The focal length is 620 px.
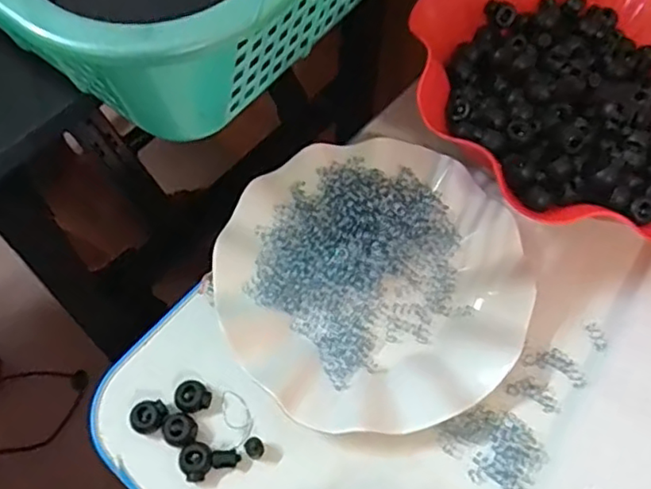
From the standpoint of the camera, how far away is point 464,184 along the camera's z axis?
40.0cm

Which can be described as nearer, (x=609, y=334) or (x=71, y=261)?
(x=609, y=334)

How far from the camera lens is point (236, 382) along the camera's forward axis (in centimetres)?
35.9

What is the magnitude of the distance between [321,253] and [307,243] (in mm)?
11

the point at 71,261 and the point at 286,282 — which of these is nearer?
the point at 286,282

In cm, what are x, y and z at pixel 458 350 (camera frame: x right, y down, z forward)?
(7.6, 6.0, 35.7)

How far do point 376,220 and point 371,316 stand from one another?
0.192ft

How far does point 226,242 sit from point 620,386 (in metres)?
0.243

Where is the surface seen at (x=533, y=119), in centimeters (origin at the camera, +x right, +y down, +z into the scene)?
(12.4, -7.4, 37.2)

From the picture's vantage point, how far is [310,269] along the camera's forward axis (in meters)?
0.381

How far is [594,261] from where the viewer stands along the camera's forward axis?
40.3 centimetres

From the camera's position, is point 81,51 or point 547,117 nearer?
point 81,51

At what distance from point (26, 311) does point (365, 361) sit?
877 millimetres

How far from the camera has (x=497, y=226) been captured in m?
0.387

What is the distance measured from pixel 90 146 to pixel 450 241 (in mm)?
280

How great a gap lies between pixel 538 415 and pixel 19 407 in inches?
35.05

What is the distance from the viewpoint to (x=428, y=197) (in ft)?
1.313

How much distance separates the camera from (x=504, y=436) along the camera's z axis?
0.346 meters

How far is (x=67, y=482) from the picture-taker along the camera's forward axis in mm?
961

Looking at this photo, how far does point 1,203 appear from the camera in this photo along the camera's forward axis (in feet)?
1.180

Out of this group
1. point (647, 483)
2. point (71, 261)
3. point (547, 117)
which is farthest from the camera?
point (71, 261)

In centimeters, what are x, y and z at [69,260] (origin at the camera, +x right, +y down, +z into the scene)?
(-18.0, 1.1, 43.7)

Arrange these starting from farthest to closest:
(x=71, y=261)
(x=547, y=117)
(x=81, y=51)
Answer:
1. (x=71, y=261)
2. (x=547, y=117)
3. (x=81, y=51)
